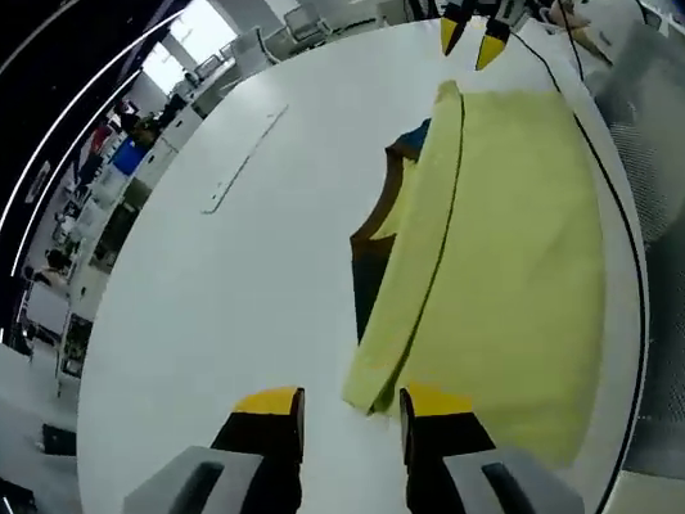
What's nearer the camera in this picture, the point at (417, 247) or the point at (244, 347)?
the point at (417, 247)
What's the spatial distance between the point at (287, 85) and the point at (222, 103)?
0.492 metres
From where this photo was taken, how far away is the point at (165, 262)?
0.447 metres
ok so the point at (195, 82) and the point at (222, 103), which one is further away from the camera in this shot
the point at (195, 82)
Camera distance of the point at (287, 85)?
0.616 metres
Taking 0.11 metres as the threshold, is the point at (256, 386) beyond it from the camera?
yes
